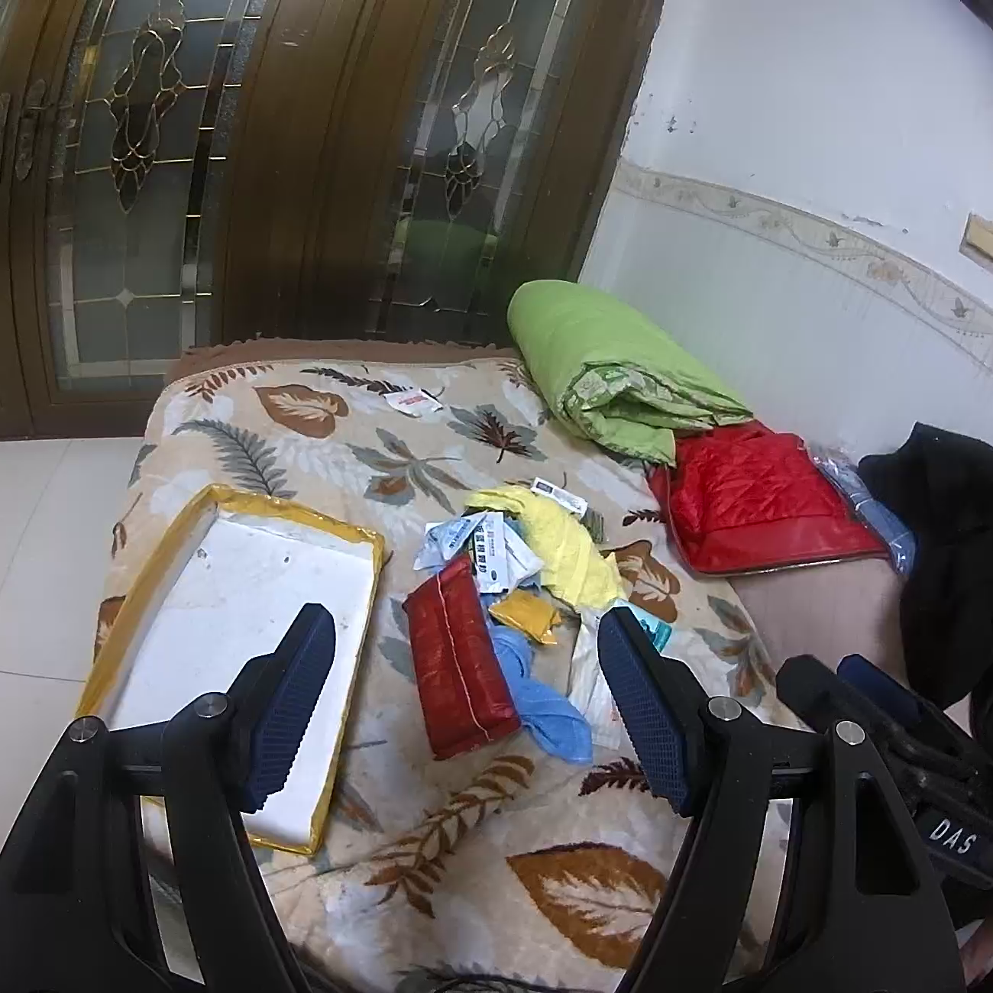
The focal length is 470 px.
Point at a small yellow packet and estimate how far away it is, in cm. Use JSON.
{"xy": [526, 615], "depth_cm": 41.8}
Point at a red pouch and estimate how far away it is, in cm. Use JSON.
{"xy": [462, 667], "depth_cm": 34.6}
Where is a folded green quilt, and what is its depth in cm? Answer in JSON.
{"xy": [611, 373], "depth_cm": 63.8}
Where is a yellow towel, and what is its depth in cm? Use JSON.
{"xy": [567, 551], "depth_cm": 48.4}
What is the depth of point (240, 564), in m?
0.41
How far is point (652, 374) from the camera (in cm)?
66.6
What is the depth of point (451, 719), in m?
0.33
